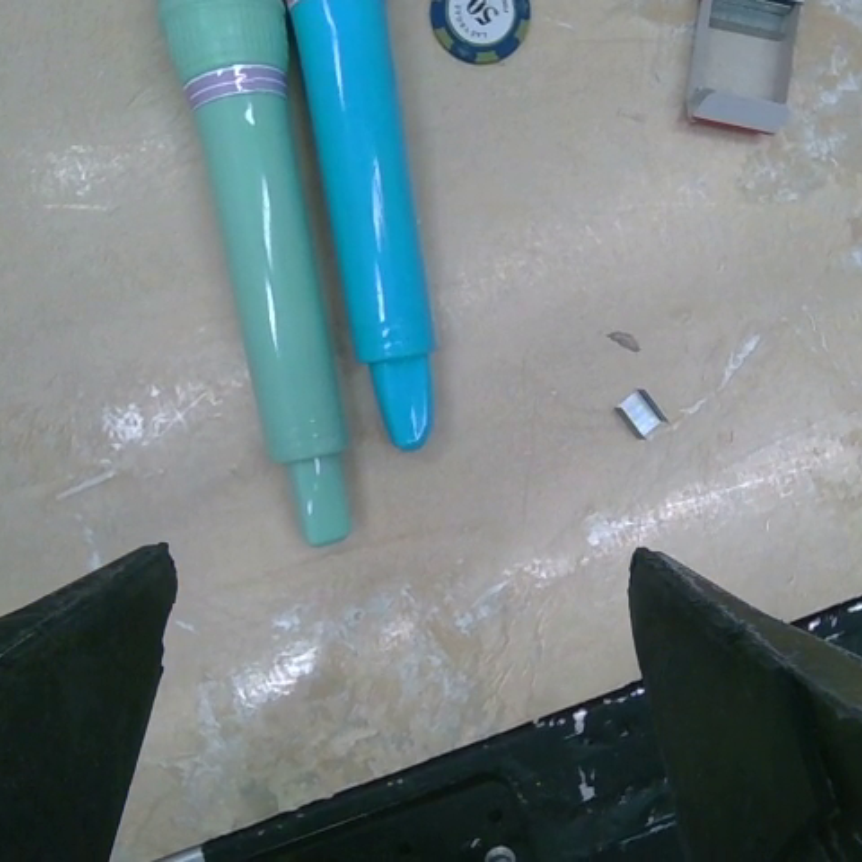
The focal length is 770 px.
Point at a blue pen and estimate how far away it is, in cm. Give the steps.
Position in the image: (343, 43)
Endpoints: (332, 228), (413, 213)
Size in the image = √((413 − 332)² + (228 − 213)²) = 82 px
Real size ≈ 3.0 cm
Distance = focal length × real size / size in the image = 770 × 3.0 / 82 = 28.2 cm
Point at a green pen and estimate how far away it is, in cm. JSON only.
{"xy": [248, 166], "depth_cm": 27.2}
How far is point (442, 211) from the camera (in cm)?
31.2
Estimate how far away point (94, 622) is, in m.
0.111
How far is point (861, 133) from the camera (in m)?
0.320
